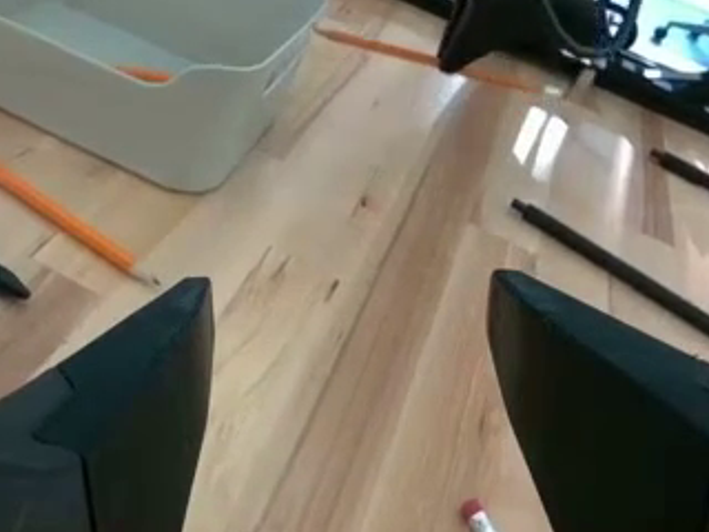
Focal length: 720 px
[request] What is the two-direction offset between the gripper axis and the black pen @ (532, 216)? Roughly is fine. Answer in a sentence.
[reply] The gripper should go 6 inches to the right and 4 inches down.
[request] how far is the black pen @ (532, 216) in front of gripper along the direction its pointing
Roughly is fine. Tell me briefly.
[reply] Something like 12 inches.
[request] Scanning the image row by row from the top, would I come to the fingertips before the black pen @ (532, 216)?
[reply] No.
